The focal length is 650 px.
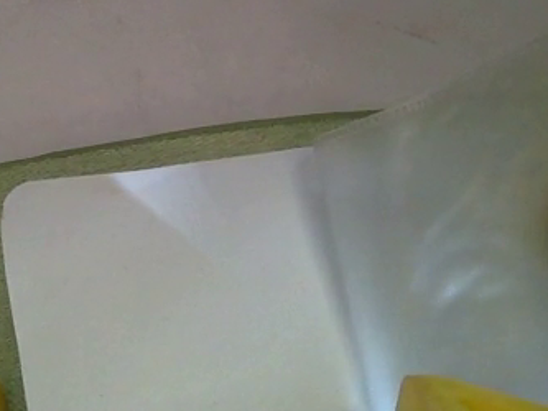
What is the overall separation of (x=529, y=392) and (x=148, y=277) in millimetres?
72

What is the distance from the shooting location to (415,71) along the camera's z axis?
12.5cm

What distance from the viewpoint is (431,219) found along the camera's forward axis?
4.70 inches

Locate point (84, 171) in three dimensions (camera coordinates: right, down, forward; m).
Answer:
(-0.030, -0.005, 0.099)

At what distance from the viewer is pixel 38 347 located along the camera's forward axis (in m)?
0.094

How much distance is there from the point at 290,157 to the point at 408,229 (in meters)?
0.025

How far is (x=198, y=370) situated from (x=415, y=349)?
39 millimetres

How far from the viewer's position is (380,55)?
0.401 feet

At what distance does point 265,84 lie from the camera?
4.47 inches

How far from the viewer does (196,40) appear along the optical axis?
110mm

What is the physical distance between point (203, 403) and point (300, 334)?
0.019m

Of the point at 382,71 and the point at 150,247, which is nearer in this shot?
the point at 150,247

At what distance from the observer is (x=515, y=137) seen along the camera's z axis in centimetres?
12.8

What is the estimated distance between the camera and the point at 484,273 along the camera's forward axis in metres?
0.122

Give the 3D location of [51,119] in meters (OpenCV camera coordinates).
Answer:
(-0.036, -0.014, 0.100)

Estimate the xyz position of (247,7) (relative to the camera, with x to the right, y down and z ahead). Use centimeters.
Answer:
(-0.5, -3.5, 11.3)

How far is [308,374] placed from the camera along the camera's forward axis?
0.358 ft

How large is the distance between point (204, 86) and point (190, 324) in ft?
0.131

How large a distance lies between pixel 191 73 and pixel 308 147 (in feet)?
0.078
